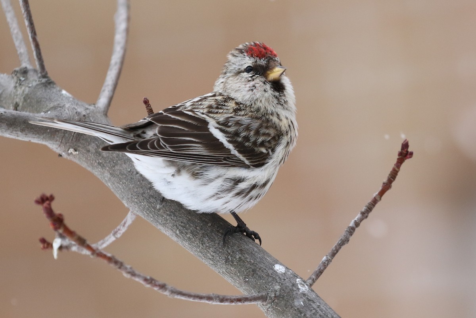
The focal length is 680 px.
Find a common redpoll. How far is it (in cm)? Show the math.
Pixel: (214, 137)
Endpoints: (31, 122), (294, 109)
Apparent size = sqrt((294 - 31)**2 + (122 - 109)**2) = 263 px
Real size ~ 12.3 cm
Distance = focal length * real size / apparent size = 680 * 12.3 / 263 = 31.8 cm
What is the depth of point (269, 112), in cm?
33.8
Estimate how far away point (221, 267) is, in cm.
29.2
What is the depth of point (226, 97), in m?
0.34
